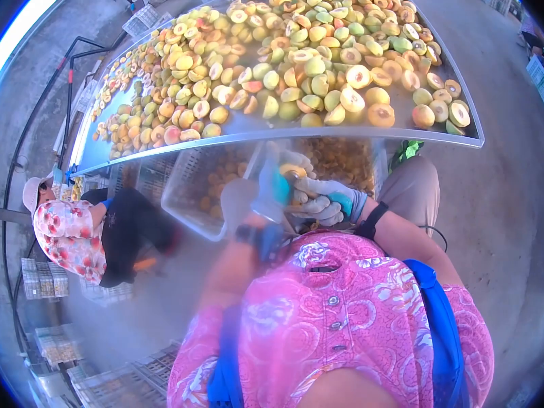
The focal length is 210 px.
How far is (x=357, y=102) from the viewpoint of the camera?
408mm

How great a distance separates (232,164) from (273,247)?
65.9 centimetres

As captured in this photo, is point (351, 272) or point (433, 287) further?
point (351, 272)

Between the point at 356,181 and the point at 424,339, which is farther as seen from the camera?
the point at 356,181

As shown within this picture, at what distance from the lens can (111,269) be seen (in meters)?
0.826

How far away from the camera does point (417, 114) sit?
378 millimetres

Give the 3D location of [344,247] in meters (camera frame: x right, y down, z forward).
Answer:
(0.123, 0.074, 0.336)

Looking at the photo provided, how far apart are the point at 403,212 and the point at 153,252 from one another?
1281mm

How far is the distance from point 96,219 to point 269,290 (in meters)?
0.923

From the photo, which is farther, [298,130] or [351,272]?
[298,130]

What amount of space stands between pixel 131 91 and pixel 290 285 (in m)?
1.322

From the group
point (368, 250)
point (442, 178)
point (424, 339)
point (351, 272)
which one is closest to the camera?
point (424, 339)

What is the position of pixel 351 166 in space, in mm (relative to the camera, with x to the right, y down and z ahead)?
(279, -134, 690)

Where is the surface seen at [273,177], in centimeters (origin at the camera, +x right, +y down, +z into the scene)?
(0.2, -4.9, 39.2)

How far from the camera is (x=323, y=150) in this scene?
75.7cm

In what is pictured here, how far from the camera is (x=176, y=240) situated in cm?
110.4

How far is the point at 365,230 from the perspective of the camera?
37.9cm

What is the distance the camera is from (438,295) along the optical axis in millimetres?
171

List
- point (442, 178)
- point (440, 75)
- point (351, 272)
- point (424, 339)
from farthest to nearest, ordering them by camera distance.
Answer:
point (442, 178) > point (440, 75) > point (351, 272) > point (424, 339)

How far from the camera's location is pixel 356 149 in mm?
705

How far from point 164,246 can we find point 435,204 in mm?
1278

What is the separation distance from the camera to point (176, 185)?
82.6cm

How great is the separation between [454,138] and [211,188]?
3.266 feet
